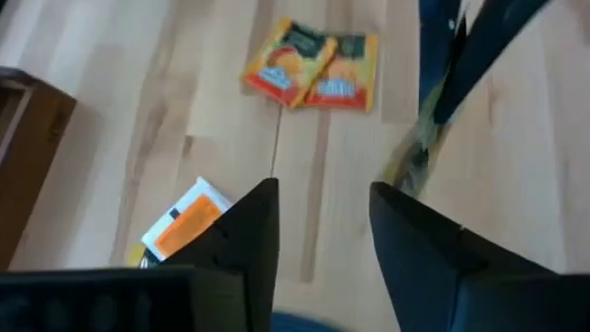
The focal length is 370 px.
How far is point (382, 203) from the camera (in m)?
0.10
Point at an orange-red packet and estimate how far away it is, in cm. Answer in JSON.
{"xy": [294, 56], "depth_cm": 34.5}
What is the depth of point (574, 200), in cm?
26.8
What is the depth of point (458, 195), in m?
0.28
